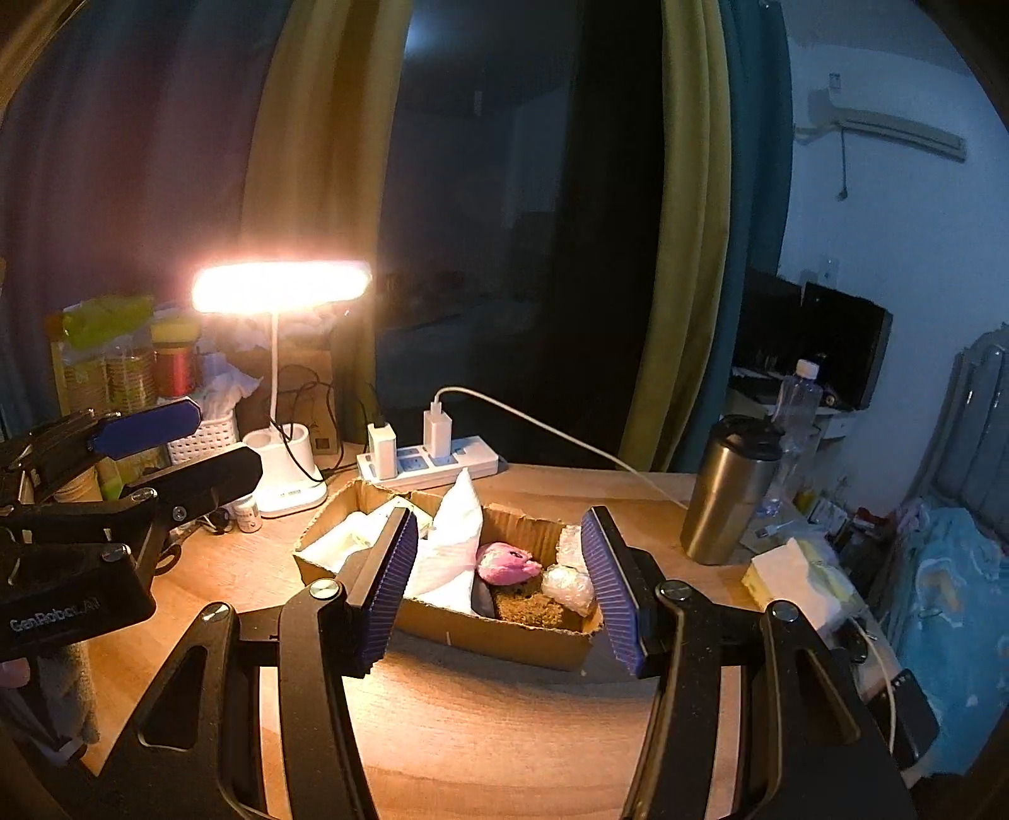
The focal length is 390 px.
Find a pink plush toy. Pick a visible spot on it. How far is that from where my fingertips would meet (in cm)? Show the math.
Where the fingertips would meet: at (502, 519), depth ≈ 12.9 cm
Pink plush toy: at (508, 561), depth ≈ 30.8 cm
Ahead = object depth - fingertip depth = 30.8 - 12.9 = 17.9 cm
Right of the fingertips ≈ 0.7 cm
Down from the fingertips ≈ 8.8 cm
Straight-line distance = sqrt(ahead^2 + right^2 + down^2) = sqrt(17.9^2 + 0.7^2 + 8.8^2) = 20.0 cm
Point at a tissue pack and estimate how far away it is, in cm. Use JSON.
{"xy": [795, 580], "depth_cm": 27.7}
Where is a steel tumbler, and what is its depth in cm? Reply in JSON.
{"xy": [726, 492], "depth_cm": 34.5}
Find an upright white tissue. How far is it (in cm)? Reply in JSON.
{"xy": [451, 542], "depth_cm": 30.7}
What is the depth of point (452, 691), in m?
0.247
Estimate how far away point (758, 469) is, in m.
0.319
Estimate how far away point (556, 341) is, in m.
0.931
